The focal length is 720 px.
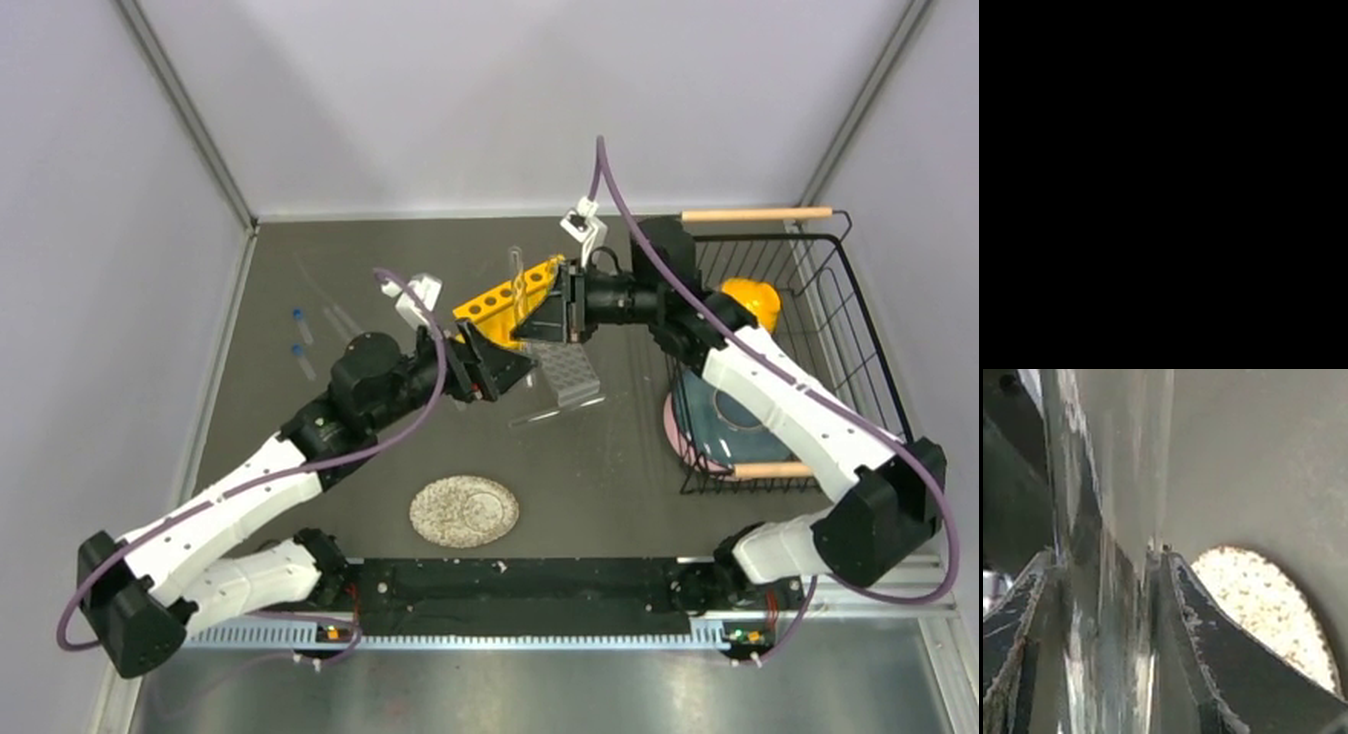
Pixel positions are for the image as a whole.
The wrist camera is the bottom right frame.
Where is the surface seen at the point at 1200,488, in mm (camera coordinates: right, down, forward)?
(25, -47, 529)

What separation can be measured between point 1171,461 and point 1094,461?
0.453 m

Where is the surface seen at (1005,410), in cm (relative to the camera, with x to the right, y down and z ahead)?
(-4.2, -3.7, 18.5)

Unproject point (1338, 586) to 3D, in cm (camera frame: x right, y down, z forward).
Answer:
(10.4, 2.0, 44.3)

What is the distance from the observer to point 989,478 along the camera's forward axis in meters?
0.198

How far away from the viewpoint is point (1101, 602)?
125 millimetres

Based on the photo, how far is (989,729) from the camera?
0.215 feet

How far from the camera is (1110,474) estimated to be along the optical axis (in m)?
0.106

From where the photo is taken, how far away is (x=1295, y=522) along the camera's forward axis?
0.469m

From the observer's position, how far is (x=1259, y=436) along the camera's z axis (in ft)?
1.634

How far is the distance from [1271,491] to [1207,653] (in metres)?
0.401

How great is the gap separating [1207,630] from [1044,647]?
22 mm

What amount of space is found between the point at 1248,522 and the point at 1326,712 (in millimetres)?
423

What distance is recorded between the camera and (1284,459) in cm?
48.1

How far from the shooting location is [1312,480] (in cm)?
46.5

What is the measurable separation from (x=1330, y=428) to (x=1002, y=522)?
0.996ft

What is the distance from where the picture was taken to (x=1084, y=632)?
5.10 inches
